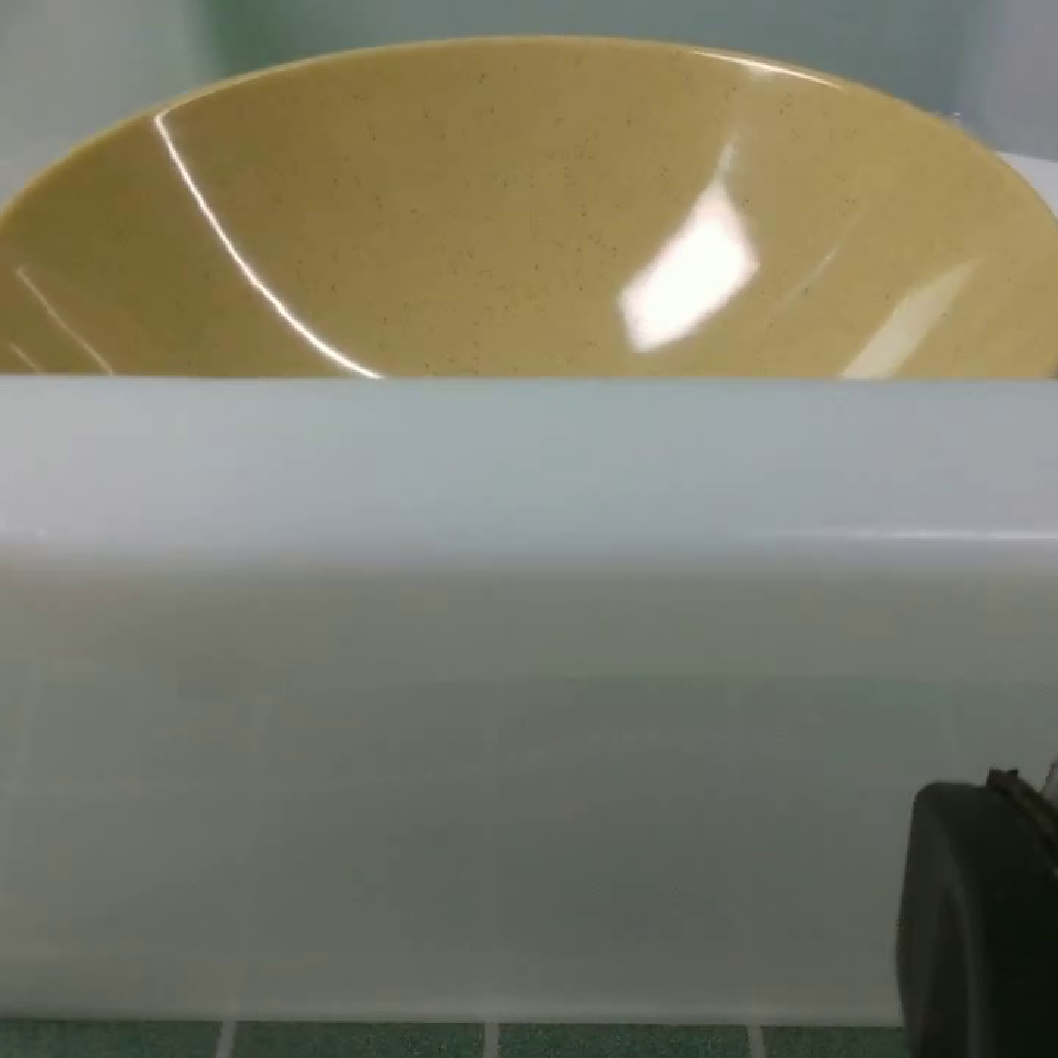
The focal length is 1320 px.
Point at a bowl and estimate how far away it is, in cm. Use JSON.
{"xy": [494, 203], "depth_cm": 35.5}
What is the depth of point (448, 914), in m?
0.21
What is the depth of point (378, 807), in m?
0.18
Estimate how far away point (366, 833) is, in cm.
18.8
